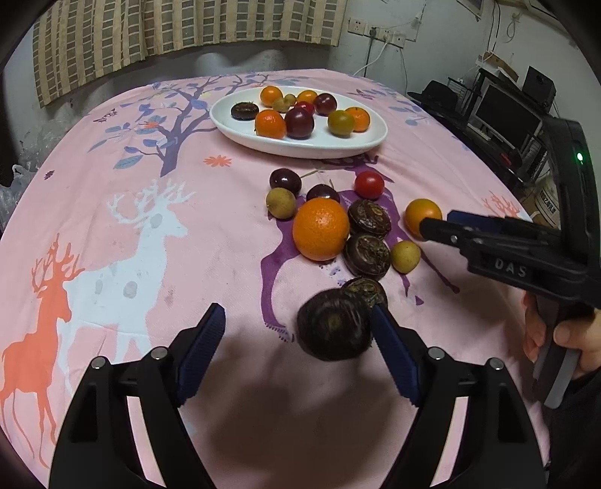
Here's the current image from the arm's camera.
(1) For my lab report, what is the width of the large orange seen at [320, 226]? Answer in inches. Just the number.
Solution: 1.5
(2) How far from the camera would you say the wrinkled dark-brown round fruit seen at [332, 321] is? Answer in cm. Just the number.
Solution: 12.1
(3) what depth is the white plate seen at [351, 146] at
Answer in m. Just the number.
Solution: 0.226
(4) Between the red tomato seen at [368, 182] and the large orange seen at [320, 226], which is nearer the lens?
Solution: large orange
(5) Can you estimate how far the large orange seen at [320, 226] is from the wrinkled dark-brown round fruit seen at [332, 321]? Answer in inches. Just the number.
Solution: 2.5
